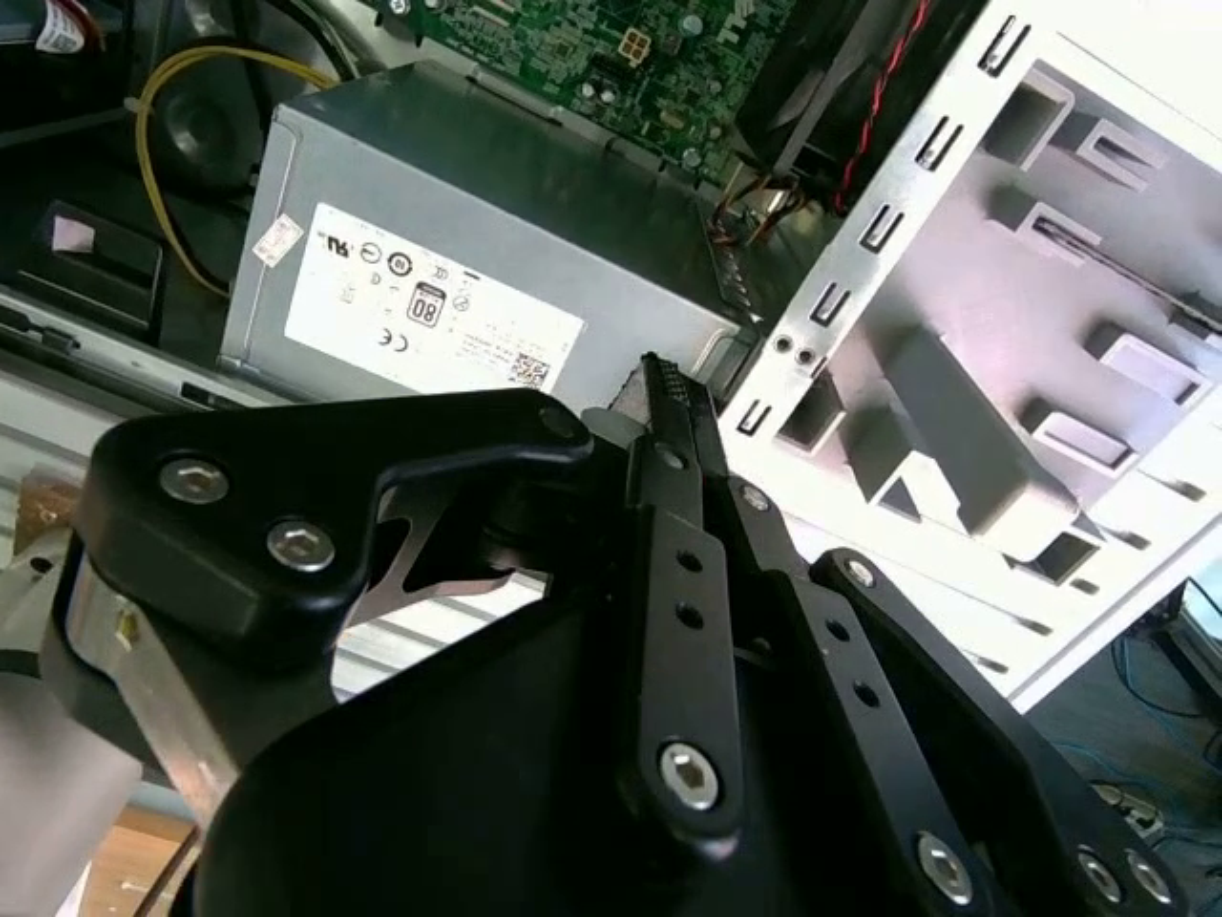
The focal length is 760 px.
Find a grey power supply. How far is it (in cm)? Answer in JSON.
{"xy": [443, 243], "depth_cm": 20.3}
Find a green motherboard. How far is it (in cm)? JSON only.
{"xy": [659, 71], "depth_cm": 30.6}
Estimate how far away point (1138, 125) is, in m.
0.316
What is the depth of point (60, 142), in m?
0.318
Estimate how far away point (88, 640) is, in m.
0.082
